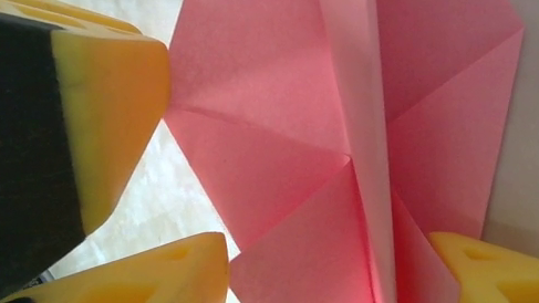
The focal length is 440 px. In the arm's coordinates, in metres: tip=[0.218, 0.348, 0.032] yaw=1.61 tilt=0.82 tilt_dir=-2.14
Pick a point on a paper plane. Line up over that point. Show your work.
Paper plane: pixel (337, 40)
Going straight down, the gripper lands at: (351, 241)
Offset right in the image ≈ -0.004 m
Offset up in the image ≈ 0.047 m
Image right, in the arm's axes = (cos(yaw), sin(yaw)) = (cos(1.61), sin(1.61)) = (-0.039, 0.999)
Image up, in the arm's axes = (-sin(yaw), cos(yaw)) = (-0.999, -0.039)
Move = offset right · image right + offset up · image up = -0.004 · (-0.039, 0.999) + 0.047 · (-0.999, -0.039) = (-0.047, -0.006) m
New position = tip + move = (0.218, 0.348) + (-0.047, -0.006) = (0.171, 0.342) m
Distance to move = √((-0.047)² + (-0.006)²) = 0.047 m
Lined up before moving (within 0.02 m)? 0.047 ≥ 0.02, so no
